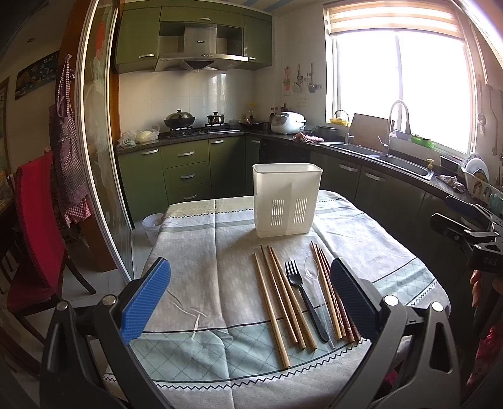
Input: Nearer to camera: the black plastic fork seen at 303,299, or the grey-green cloth seen at 201,277?
Output: the black plastic fork
Input: What's the actual width across the white plastic utensil holder seen at 287,201?
Output: 5.5 inches
Input: Need depth of the white plastic utensil holder seen at 287,201 from the camera.
Output: 15.7 inches
